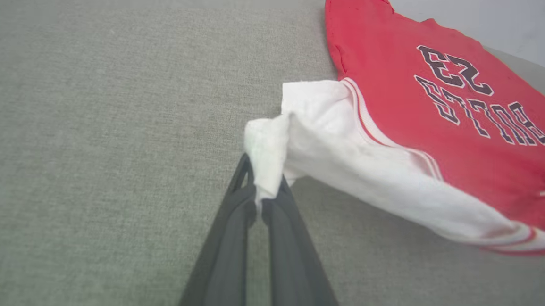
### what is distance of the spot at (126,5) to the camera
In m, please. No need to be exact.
Approximately 0.22 metres.

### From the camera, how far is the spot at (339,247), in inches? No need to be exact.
I'd estimate 6 inches.

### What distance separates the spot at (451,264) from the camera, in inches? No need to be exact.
I'd say 6 inches.

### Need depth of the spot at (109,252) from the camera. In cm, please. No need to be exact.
The spot at (109,252) sits about 11 centimetres away.

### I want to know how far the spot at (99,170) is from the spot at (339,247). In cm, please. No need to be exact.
Somewhere around 15 centimetres.

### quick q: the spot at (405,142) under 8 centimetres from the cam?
Nope.

